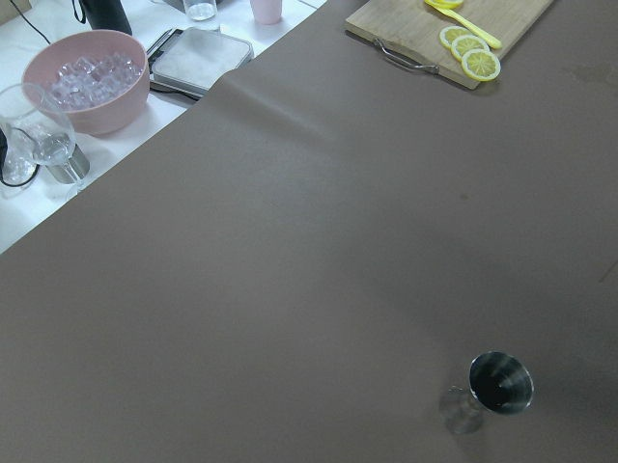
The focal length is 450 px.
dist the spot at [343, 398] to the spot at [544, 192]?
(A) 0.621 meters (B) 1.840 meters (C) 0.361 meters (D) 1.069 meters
(C)
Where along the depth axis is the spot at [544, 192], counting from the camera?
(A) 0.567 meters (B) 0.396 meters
(A)
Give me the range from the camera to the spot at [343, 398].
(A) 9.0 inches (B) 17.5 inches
(B)
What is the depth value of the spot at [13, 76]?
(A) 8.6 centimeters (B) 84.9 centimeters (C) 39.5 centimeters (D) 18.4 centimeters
(B)
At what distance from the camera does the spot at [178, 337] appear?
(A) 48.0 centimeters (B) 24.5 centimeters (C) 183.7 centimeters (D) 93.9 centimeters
(A)
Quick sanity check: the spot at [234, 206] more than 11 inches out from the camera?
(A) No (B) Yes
(B)
